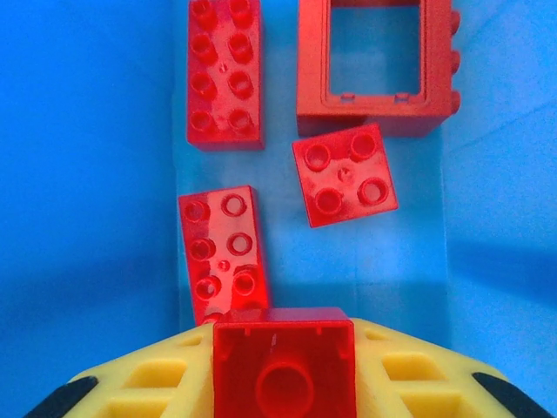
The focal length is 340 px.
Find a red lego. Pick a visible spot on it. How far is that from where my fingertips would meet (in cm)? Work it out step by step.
Where the fingertips would meet: pixel (283, 338), depth ≈ 9.3 cm
Red lego: pixel (285, 363), depth ≈ 6.8 cm
Forward = object depth - fingertip depth = 6.8 - 9.3 = -2.5 cm
Right of the fingertips ≈ 0.0 cm
Down from the fingertips ≈ -0.5 cm
Total distance = √(forward² + right² + down²) = √((-2.5)² + 0.0² + (-0.5)²) = 2.5 cm
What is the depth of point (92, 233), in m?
0.10
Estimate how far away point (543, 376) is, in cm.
9.5
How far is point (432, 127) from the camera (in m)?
0.14
